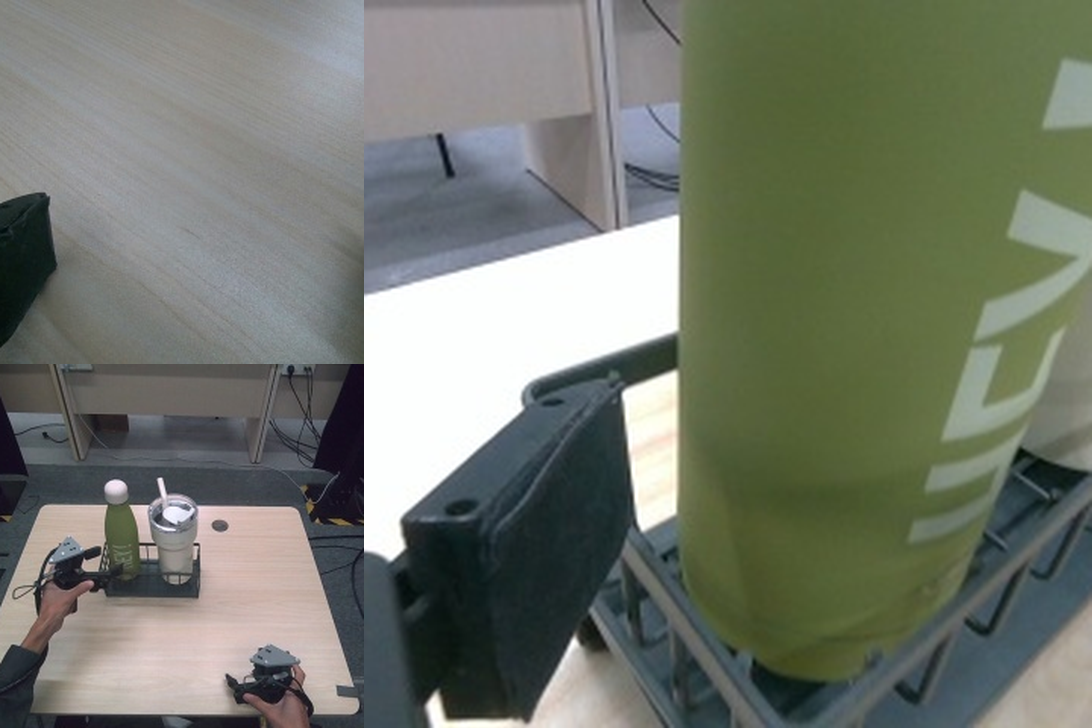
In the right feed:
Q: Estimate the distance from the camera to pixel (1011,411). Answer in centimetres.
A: 10.1 cm.
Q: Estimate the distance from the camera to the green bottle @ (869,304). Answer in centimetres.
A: 8.6 cm.
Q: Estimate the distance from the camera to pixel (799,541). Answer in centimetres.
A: 11.5 cm.
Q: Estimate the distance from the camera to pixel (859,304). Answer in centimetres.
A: 8.6 cm.
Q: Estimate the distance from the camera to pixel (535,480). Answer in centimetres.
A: 7.4 cm.
